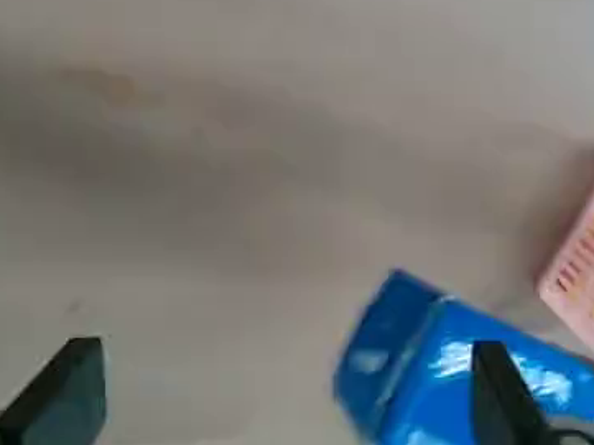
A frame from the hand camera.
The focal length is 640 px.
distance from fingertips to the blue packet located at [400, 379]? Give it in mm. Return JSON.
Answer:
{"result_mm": 53}
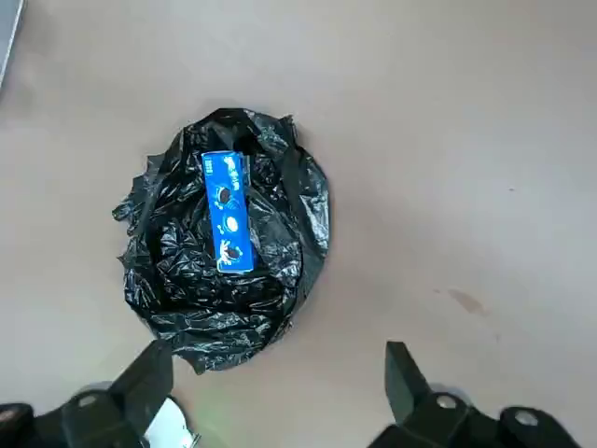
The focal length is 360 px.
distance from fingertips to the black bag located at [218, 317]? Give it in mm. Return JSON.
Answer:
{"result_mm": 445}
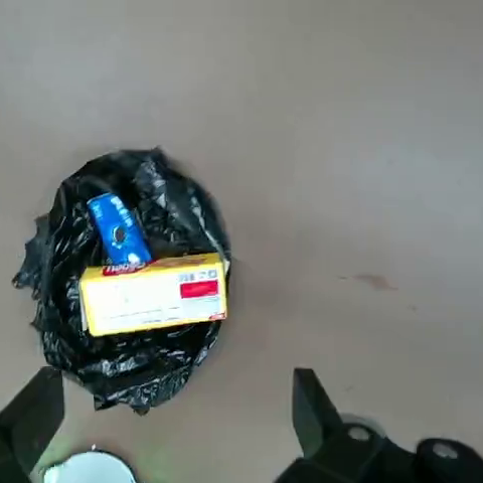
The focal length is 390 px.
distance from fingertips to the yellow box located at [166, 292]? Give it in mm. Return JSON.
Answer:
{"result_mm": 399}
